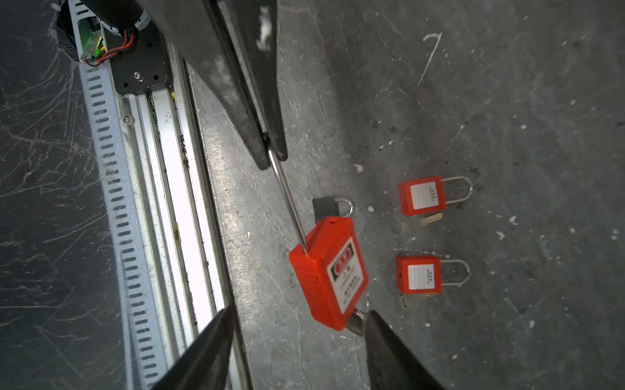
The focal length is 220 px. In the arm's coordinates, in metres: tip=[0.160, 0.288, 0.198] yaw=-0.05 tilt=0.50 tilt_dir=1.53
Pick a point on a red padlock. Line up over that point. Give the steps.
Red padlock: at (330, 272)
Going straight down, the gripper lands at: (296, 293)
Error right in the image: about 0.018 m
Error up in the image: about 0.012 m
Image right, in the arm's axes = (cos(yaw), sin(yaw)) = (cos(-0.05), sin(-0.05)) = (0.999, -0.050)
Image up, in the arm's axes = (-sin(yaw), cos(yaw)) = (0.050, 0.999)
Move = error right * image right + error up * image up = 0.018 * (0.999, -0.050) + 0.012 * (0.050, 0.999) = (0.019, 0.011) m
Goal = tip + move = (0.160, 0.288) + (0.019, 0.011) = (0.179, 0.299) m
Length of the move = sqrt(0.019^2 + 0.011^2) = 0.022 m
Lined up before the move (within 0.02 m)? 0.022 >= 0.02, so no
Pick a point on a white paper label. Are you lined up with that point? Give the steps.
White paper label: at (422, 271)
Going straight down, the gripper lands at: (296, 293)
Error right in the image: about 0.150 m
Error up in the image: about -0.031 m, after correcting for the viewing angle (in raw pixels, the point is above the landing spot)
Image right, in the arm's axes = (cos(yaw), sin(yaw)) = (cos(-0.05), sin(-0.05)) = (0.999, -0.050)
Image up, in the arm's axes = (-sin(yaw), cos(yaw)) = (0.050, 0.999)
Move = error right * image right + error up * image up = 0.150 * (0.999, -0.050) + (-0.031) * (0.050, 0.999) = (0.148, -0.038) m
Goal = tip + move = (0.160, 0.288) + (0.148, -0.038) = (0.308, 0.250) m
Length of the move = sqrt(0.148^2 + (-0.038)^2) = 0.153 m
Lined up (within 0.02 m)? 0.153 >= 0.02, so no
